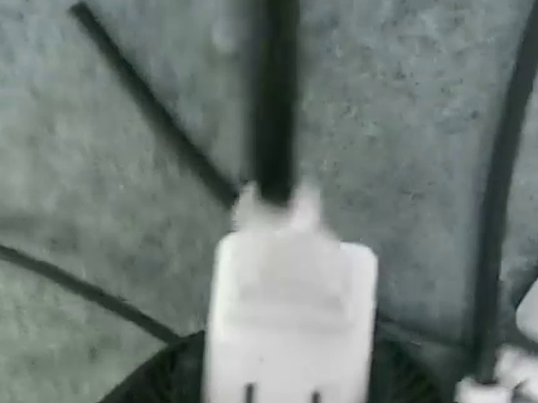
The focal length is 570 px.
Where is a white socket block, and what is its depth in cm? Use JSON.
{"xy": [286, 324], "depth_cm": 10.9}
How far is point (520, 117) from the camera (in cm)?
13.4
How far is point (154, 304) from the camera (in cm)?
14.1
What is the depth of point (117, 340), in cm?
14.2
